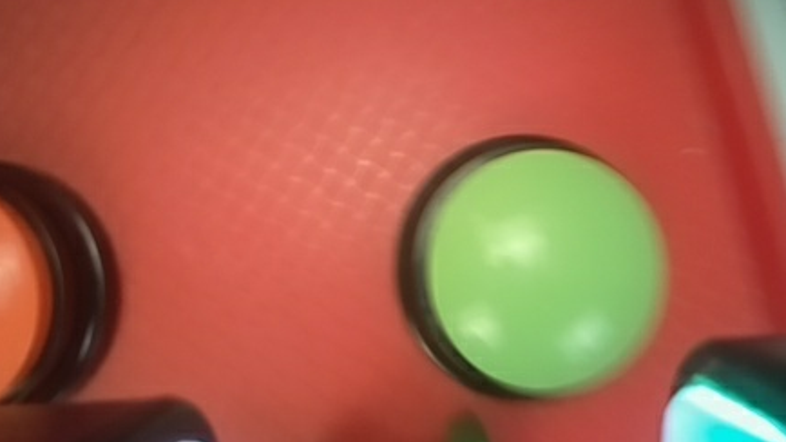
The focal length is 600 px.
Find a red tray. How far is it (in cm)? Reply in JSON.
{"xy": [250, 93], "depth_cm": 20.6}
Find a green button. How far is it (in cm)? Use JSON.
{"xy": [544, 249], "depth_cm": 17.5}
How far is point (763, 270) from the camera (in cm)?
21.6
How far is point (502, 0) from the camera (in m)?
0.218
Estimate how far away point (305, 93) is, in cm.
20.8
